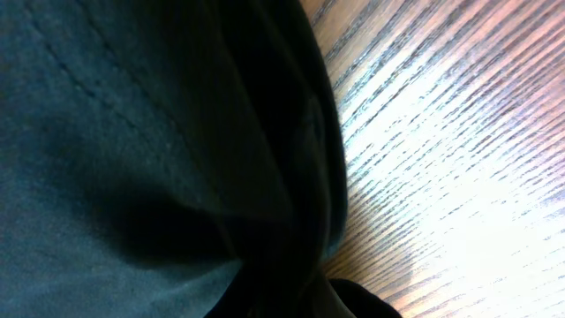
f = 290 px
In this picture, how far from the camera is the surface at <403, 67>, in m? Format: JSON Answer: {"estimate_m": 0.065}
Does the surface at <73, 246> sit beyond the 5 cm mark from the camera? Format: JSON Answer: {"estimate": true}
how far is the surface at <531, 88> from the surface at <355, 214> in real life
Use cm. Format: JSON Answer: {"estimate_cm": 5.7}
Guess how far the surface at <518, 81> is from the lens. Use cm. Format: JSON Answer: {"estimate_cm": 6.8}
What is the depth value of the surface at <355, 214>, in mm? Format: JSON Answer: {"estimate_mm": 95}
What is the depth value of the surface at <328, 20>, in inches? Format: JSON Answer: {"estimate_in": 2.4}
